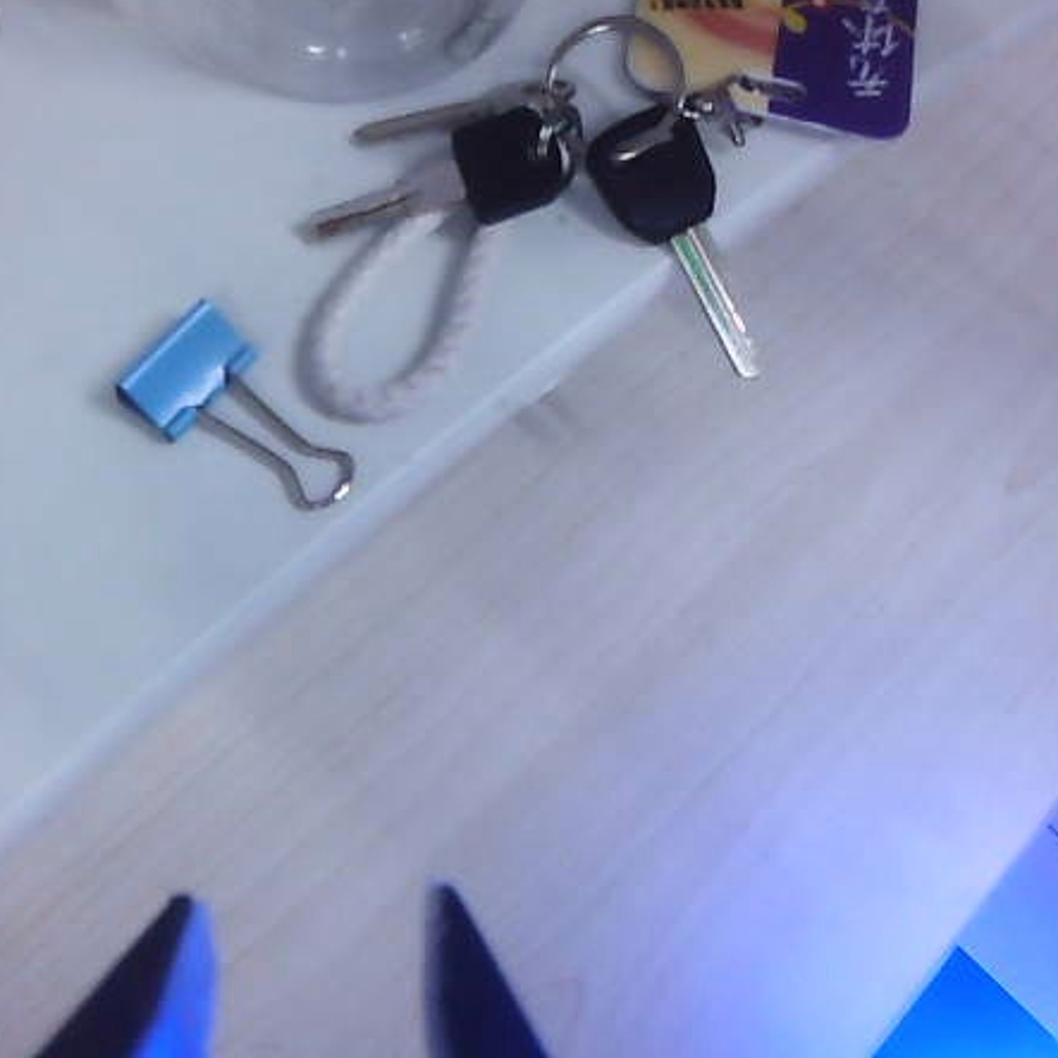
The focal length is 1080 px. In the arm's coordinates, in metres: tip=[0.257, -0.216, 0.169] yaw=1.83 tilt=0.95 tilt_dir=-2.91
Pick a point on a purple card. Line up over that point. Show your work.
Purple card: pixel (801, 10)
Going straight down, the gripper lands at: (348, 972)
Gap right in the image ≈ 0.100 m
Gap up in the image ≈ 0.213 m
Image right, in the arm's axes = (cos(yaw), sin(yaw)) = (cos(1.83), sin(1.83)) = (-0.256, 0.967)
Image up, in the arm's axes = (-sin(yaw), cos(yaw)) = (-0.967, -0.256)
Move = gap right · image right + gap up · image up = 0.100 · (-0.256, 0.967) + 0.213 · (-0.967, -0.256) = (-0.232, 0.042) m
Target = tip + move = (0.257, -0.216) + (-0.232, 0.042) = (0.025, -0.174) m
Distance to move = √((-0.232)² + 0.042²) = 0.236 m
Lined up before the move (within 0.02 m)? 0.236 ≥ 0.02, so no
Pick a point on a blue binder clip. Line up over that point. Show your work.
Blue binder clip: pixel (197, 378)
Going straight down, the gripper lands at: (348, 972)
Gap right in the image ≈ -0.034 m
Gap up in the image ≈ 0.104 m
Image right, in the arm's axes = (cos(yaw), sin(yaw)) = (cos(1.83), sin(1.83)) = (-0.256, 0.967)
Image up, in the arm's axes = (-sin(yaw), cos(yaw)) = (-0.967, -0.256)
Move = gap right · image right + gap up · image up = -0.034 · (-0.256, 0.967) + 0.104 · (-0.967, -0.256) = (-0.092, -0.060) m
Target = tip + move = (0.257, -0.216) + (-0.092, -0.060) = (0.165, -0.276) m
Distance to move = √((-0.092)² + (-0.060)²) = 0.110 m
Lined up before the move (within 0.02 m)? 0.110 ≥ 0.02, so no
